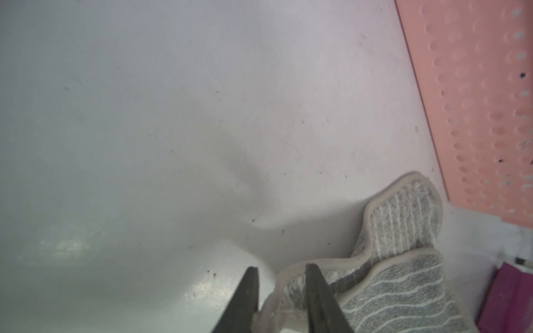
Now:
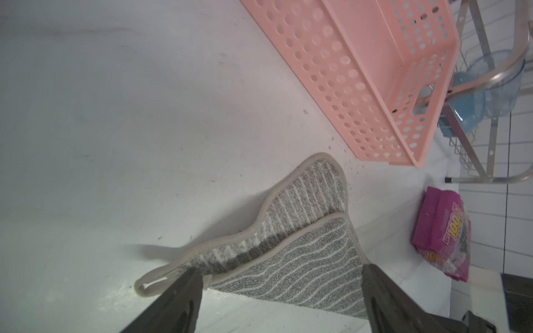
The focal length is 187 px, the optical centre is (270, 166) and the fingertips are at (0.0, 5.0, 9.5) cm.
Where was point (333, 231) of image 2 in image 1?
[426, 271]
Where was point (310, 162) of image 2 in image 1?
[408, 180]
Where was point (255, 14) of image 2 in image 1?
[406, 13]
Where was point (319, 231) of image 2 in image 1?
[407, 267]
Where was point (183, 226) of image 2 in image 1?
[279, 215]
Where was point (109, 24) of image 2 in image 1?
out of view
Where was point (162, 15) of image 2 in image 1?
out of view
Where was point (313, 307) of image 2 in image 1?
out of view
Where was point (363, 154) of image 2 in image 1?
[463, 198]
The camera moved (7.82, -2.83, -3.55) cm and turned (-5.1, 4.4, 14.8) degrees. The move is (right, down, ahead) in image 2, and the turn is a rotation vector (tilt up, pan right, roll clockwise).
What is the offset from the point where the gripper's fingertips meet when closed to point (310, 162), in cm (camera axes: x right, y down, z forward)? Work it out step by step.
In image 1: (408, 180)
Lens distortion: small
Corrected for the turn = (408, 180) rotated by (5.1, -4.4, -14.8) degrees = (385, 131)
Shift in x = 385 − 310 = 75 px
Pixels from centre = 385 − 270 = 115 px
Depth = (focal length × move right − pixels from centre × move ahead) / shift = (187 × 7.82 − 115 × (-3.55)) / 75 = (1462.34 − (-408.25)) / 75 = 1870.59 / 75 = 24.9 cm
Right of the camera ≈ 5.4 cm
Down from the camera ≈ -0.4 cm
Offset = (right, down, depth) − fingertips = (5.4, -0.4, 24.9) − (0.0, 5.0, 9.5) = (5.4, -5.4, 15.4) cm
Between the fingers? no
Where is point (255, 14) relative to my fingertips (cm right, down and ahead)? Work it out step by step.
In image 1: (406, 13)
Lens distortion: small
Corrected for the turn = (406, 13) rotated by (5.1, -4.4, -14.8) degrees = (349, -39)
Shift in x = 349 − 255 = 94 px
Pixels from centre = 349 − 270 = 79 px
Depth = (focal length × move right − pixels from centre × move ahead) / shift = (187 × 7.82 − 79 × (-3.55)) / 94 = (1462.34 − (-280.45)) / 94 = 1742.79 / 94 = 18.5 cm
Right of the camera ≈ -1.5 cm
Down from the camera ≈ -14.1 cm
Offset = (right, down, depth) − fingertips = (-1.5, -14.1, 18.5) − (0.0, 5.0, 9.5) = (-1.5, -19.1, 9.0) cm
Between the fingers? no
